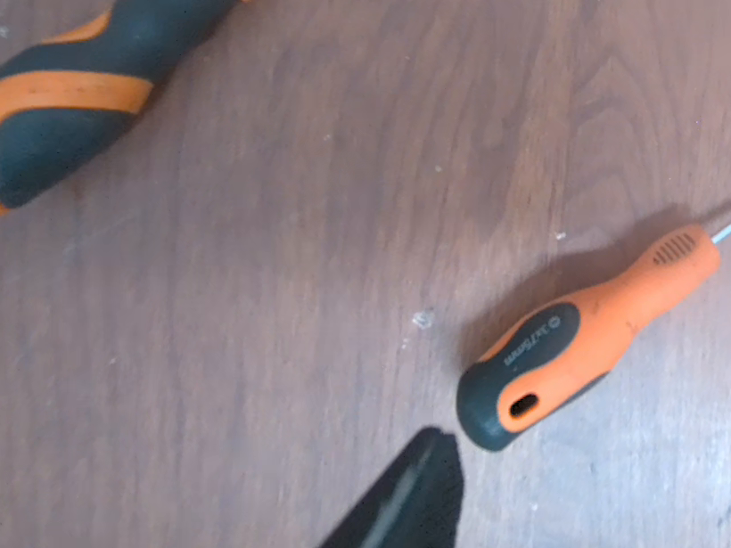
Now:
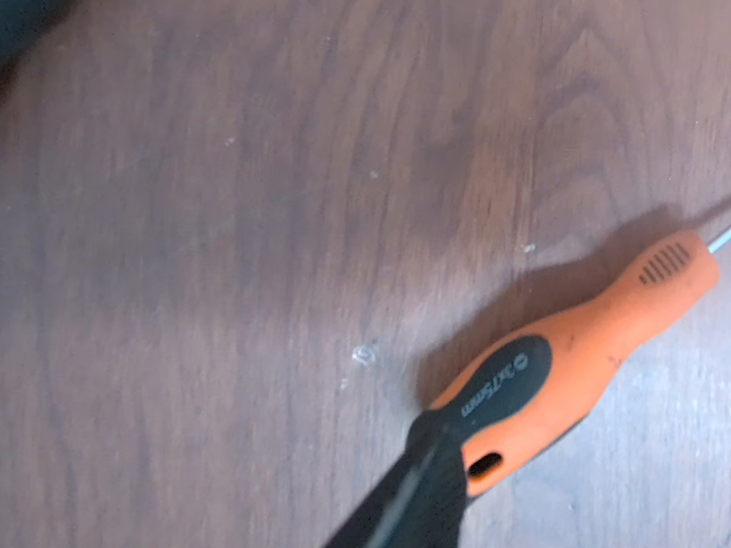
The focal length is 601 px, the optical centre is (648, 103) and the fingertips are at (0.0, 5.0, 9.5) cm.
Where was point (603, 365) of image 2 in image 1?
[622, 329]
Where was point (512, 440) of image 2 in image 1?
[546, 384]
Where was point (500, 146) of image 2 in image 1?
[539, 149]
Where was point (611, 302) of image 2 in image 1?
[629, 279]
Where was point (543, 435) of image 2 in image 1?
[572, 383]
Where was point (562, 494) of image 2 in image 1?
[582, 456]
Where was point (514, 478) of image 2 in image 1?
[545, 428]
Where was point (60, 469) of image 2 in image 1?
[173, 402]
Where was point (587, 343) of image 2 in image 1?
[609, 310]
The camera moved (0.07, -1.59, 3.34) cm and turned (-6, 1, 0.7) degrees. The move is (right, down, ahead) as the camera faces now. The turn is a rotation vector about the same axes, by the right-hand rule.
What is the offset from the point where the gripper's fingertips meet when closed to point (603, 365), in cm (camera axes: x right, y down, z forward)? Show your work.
Same point in image 1: (622, 329)
Lens distortion: small
Corrected for the turn = (622, 329) rotated by (6, -1, -0.7) degrees = (615, 260)
Parallax in y = 260 - 365 = -105 px
Pixels from centre = 260 - 103 = 157 px
Depth = (focal length * move down - pixels from centre * move ahead) / parallax = (601 * (-1.59) - 157 * 3.34) / (-105) = (-955.59 - 524.38) / (-105) = -1479.97 / (-105) = 14.1 cm
Right of the camera ≈ -1.0 cm
Down from the camera ≈ 5.7 cm
Offset = (right, down, depth) - fingertips = (-1.0, 5.7, 14.1) - (0.0, 5.0, 9.5) = (-1.0, 0.7, 4.6) cm
Between the fingers? no
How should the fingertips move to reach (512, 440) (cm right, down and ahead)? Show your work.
Same point in image 1: (546, 384)
Lens distortion: small
Corrected for the turn = (546, 384) rotated by (6, -1, -0.7) degrees = (543, 313)
Parallax in y = 313 - 440 = -127 px
Pixels from centre = 313 - 103 = 210 px
Depth = (focal length * move down - pixels from centre * move ahead) / parallax = (601 * (-1.59) - 210 * 3.34) / (-127) = (-955.59 - 701.4) / (-127) = -1656.99 / (-127) = 13.0 cm
Right of the camera ≈ -3.0 cm
Down from the camera ≈ 6.8 cm
Offset = (right, down, depth) - fingertips = (-3.0, 6.8, 13.0) - (0.0, 5.0, 9.5) = (-3.0, 1.8, 3.5) cm
Between the fingers? no
